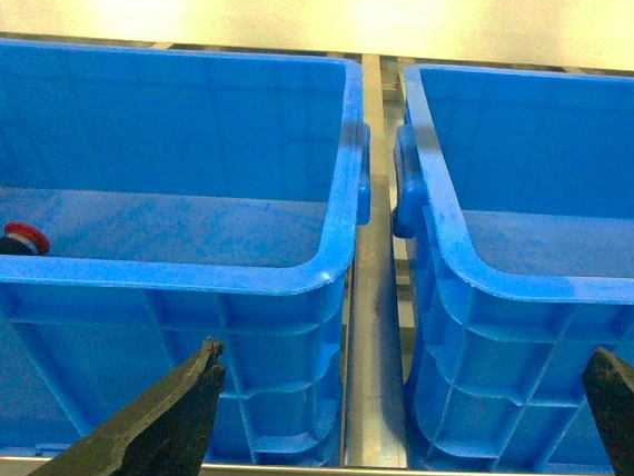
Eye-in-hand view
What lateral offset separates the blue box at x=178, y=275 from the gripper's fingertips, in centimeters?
Roughly 8.1 cm to the left.
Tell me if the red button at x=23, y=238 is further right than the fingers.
No
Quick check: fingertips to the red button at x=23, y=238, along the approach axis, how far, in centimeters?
The red button at x=23, y=238 is 26.8 cm ahead.
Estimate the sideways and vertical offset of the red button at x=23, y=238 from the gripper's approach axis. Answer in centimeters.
Go 31.3 cm to the left and 10.9 cm down.
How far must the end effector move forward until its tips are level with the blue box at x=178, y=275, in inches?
I'd say 2.7 in.
